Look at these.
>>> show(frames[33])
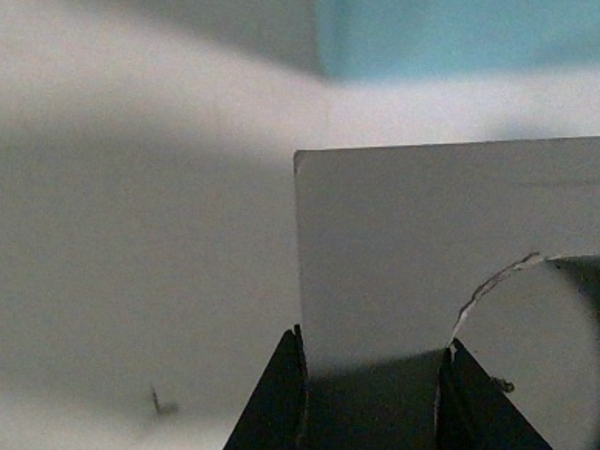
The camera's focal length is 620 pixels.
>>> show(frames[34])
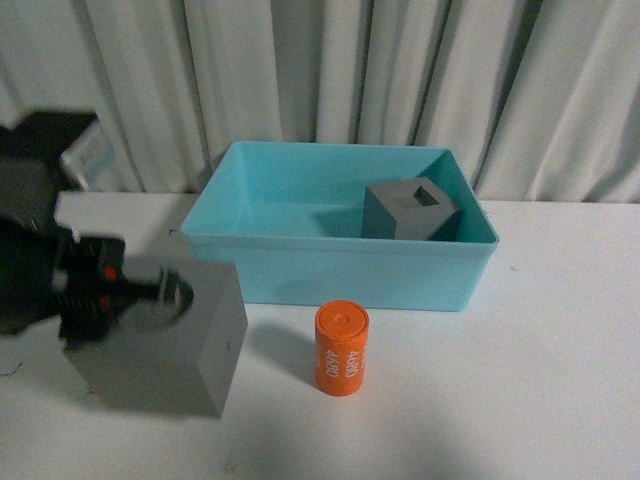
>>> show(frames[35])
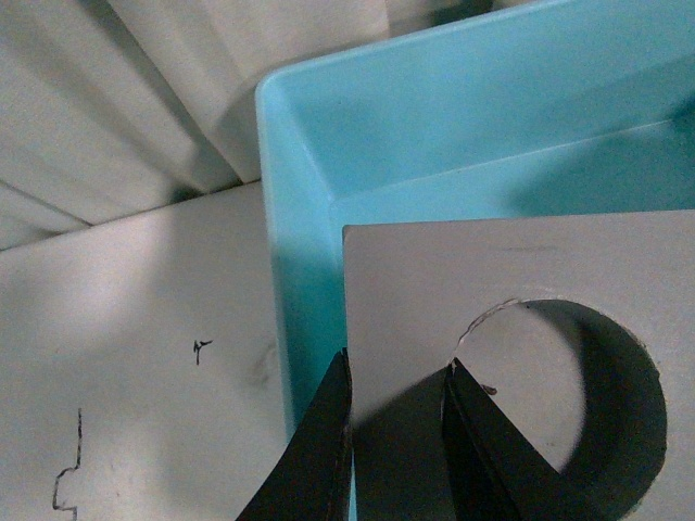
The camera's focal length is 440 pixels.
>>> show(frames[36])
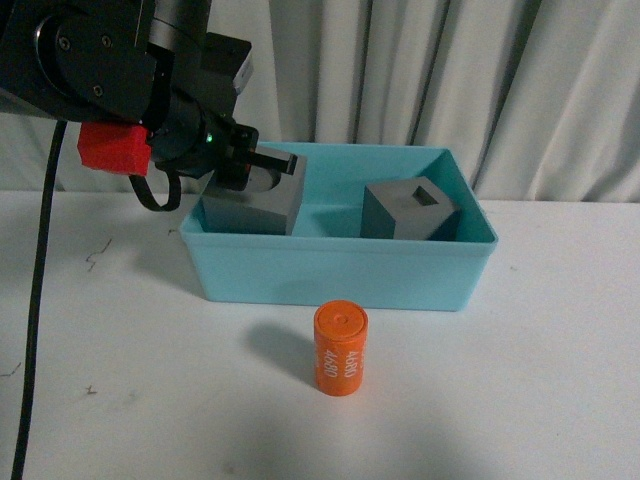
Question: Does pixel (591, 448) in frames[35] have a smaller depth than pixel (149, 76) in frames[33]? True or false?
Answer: true

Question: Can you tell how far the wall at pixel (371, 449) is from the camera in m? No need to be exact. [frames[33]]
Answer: 0.09 m

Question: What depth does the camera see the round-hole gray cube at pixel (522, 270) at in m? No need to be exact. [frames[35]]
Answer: 0.09 m

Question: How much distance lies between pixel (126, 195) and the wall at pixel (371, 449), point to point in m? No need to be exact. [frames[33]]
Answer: 0.18 m

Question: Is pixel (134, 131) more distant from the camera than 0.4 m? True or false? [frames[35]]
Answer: false

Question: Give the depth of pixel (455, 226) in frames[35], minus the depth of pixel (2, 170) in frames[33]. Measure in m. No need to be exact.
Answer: -0.15 m

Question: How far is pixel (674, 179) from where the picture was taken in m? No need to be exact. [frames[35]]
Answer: 0.26 m

